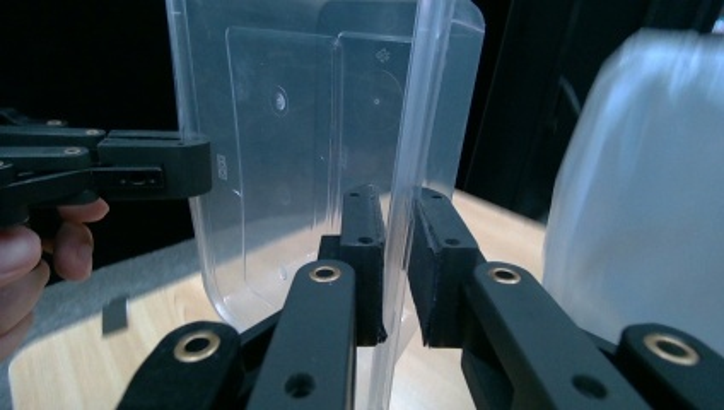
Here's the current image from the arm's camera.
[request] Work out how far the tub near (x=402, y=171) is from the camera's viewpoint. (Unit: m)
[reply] 0.088 m
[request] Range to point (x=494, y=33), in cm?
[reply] 130.9 cm
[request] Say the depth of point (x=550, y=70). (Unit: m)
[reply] 1.323 m
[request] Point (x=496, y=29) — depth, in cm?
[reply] 130.3 cm
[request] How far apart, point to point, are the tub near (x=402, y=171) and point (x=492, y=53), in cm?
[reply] 144.9 cm
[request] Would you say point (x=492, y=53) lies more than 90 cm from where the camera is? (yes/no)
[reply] yes
